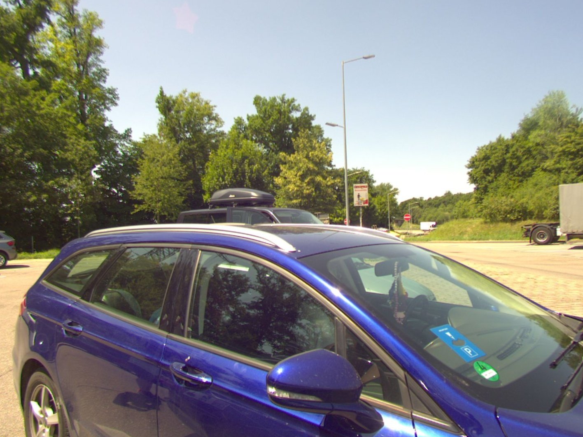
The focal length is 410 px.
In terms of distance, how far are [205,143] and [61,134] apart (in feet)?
66.6

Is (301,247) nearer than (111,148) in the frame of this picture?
Yes

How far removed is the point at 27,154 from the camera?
81.4 ft

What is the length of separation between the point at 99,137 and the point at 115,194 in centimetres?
713

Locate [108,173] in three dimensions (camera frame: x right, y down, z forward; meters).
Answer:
(-17.40, -4.18, 38.77)

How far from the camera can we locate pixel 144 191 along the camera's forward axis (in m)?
32.4

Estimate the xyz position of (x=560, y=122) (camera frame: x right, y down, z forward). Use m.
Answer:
(30.51, -10.56, 47.23)

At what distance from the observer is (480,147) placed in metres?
50.7

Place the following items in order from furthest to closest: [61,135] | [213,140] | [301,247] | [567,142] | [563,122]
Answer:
1. [213,140]
2. [563,122]
3. [567,142]
4. [61,135]
5. [301,247]

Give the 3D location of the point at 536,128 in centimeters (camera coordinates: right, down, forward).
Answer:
(2842, -1016, 4836)

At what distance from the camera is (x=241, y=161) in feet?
118

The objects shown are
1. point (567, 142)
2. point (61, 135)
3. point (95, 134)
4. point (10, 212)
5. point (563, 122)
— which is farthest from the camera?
point (563, 122)

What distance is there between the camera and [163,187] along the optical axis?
105ft

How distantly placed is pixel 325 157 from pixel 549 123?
31.9 m

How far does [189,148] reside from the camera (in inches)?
1713

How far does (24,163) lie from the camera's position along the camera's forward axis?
1077 inches

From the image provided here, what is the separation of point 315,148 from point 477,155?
1235 inches

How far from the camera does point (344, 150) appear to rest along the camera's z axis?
89.4ft

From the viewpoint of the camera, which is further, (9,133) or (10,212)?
(10,212)

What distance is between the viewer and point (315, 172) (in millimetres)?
24928

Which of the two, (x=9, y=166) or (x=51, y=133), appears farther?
(x=51, y=133)

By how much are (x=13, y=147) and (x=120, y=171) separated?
14.8 m

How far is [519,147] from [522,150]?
45 cm
